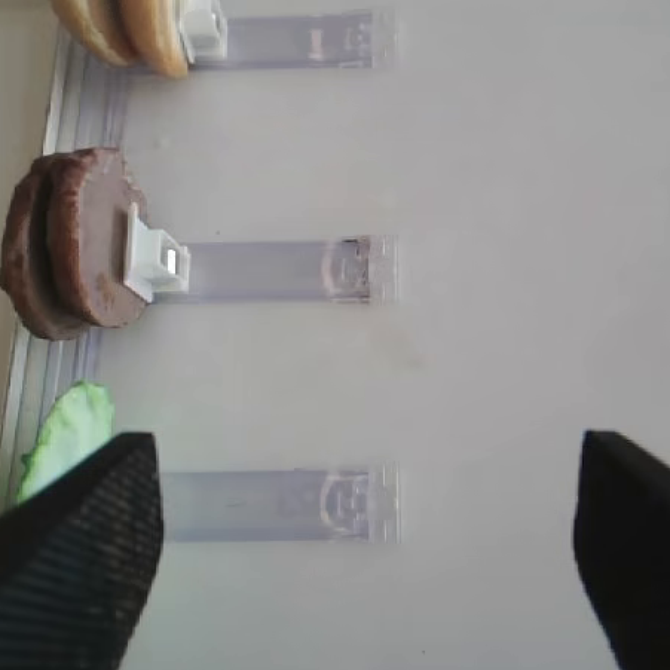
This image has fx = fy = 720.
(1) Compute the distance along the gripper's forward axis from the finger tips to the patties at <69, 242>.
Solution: 204 millimetres.
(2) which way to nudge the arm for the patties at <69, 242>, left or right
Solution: I'm going with left.
